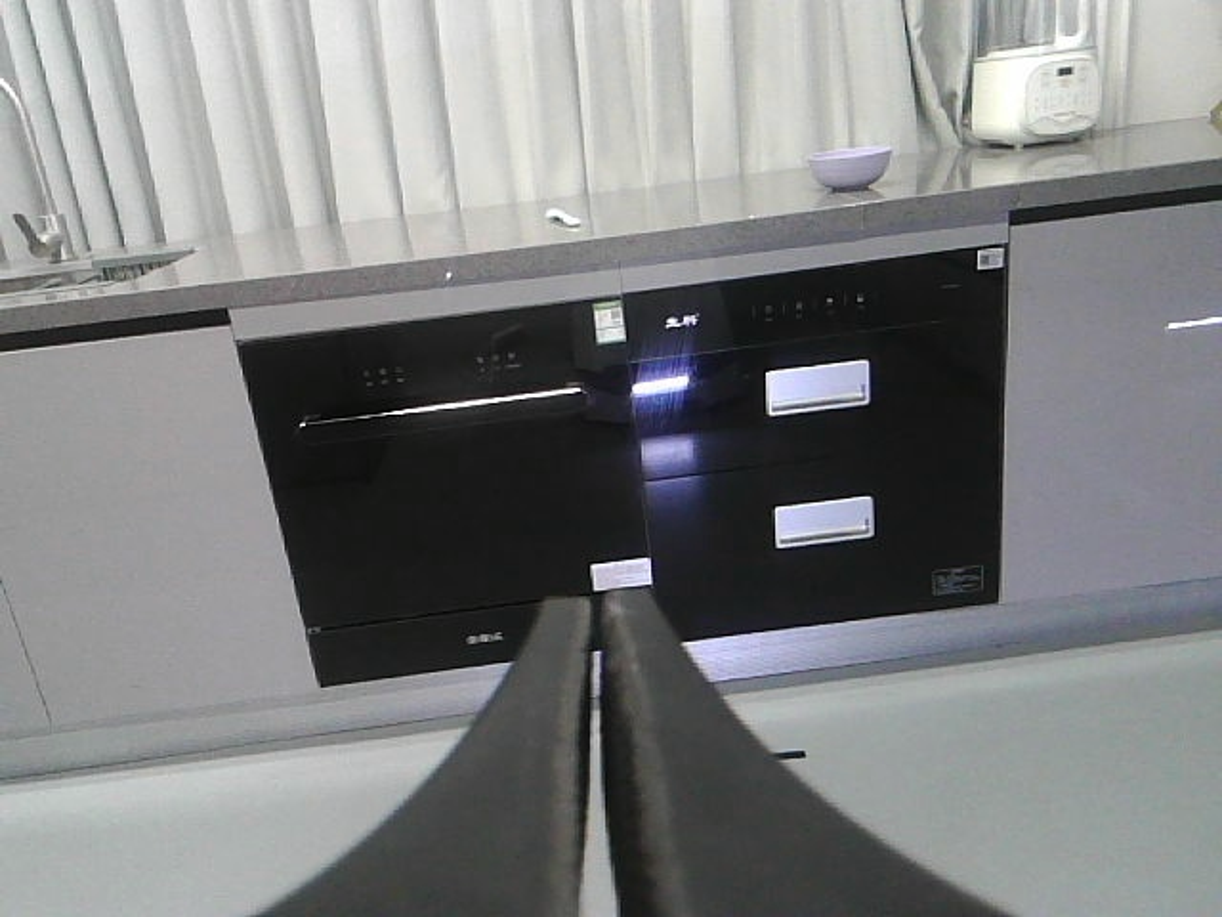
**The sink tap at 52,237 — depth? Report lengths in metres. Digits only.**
1.818

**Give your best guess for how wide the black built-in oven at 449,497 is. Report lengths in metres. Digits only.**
0.576

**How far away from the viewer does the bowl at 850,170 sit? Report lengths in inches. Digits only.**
58.7

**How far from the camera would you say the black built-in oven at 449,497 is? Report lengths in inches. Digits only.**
59.9

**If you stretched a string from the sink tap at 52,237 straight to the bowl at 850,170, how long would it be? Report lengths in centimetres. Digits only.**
146.2

